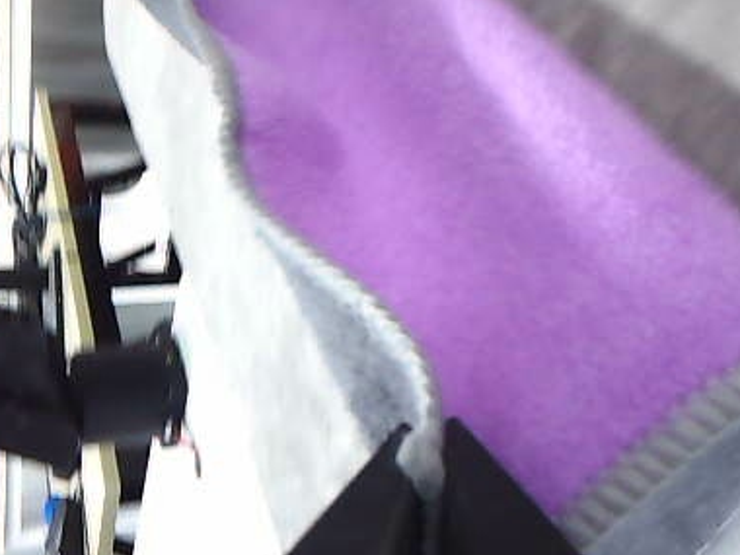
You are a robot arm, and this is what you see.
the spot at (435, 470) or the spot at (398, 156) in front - The spot at (435, 470).
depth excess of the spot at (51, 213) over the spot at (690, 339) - 109.0 centimeters.
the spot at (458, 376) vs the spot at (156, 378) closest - The spot at (458, 376).
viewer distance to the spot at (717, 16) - 15.2 centimeters.
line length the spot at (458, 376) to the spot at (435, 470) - 4.6 centimeters.
